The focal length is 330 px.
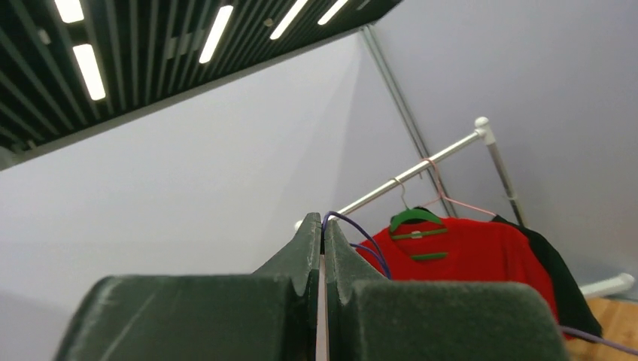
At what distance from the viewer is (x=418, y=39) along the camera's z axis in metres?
0.96

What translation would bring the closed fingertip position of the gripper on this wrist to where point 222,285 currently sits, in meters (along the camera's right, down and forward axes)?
(-0.010, -0.008, -0.115)

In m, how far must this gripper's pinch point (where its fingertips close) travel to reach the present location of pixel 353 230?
0.84

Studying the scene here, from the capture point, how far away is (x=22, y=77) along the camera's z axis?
8.199 feet

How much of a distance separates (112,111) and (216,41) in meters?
1.60

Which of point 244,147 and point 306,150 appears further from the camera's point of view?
point 306,150

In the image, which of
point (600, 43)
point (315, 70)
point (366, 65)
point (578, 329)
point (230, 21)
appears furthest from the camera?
point (230, 21)

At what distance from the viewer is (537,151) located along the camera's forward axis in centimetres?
85.3

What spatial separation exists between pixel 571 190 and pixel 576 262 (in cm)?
23.6

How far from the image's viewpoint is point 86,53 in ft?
8.29

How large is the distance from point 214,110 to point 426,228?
585 millimetres

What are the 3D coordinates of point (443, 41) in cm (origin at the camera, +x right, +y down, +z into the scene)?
(33.2, -39.8, 90.3)

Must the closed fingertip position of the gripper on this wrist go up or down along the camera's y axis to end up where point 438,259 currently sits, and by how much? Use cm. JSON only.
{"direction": "down", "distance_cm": 15.8}

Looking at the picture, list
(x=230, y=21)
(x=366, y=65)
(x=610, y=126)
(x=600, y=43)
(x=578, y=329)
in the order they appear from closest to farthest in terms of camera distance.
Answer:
(x=578, y=329)
(x=600, y=43)
(x=610, y=126)
(x=366, y=65)
(x=230, y=21)

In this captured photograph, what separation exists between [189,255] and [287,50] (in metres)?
4.16

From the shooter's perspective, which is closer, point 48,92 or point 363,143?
point 363,143

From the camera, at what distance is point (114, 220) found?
0.69 meters

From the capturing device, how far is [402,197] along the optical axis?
1.01 meters

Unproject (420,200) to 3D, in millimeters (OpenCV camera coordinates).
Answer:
(335, 58, 1133)

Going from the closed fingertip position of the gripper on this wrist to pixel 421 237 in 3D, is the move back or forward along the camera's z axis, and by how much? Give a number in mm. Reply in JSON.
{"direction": "forward", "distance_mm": 607}

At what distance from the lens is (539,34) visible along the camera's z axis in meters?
0.73

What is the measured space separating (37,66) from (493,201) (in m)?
3.21

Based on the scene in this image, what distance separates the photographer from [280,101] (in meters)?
0.89

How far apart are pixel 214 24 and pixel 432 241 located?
10.104 ft

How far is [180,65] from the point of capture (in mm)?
3493

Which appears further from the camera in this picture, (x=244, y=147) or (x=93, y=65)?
(x=93, y=65)

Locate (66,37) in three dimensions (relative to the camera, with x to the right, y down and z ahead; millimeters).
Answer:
(-1862, -1057, 2314)
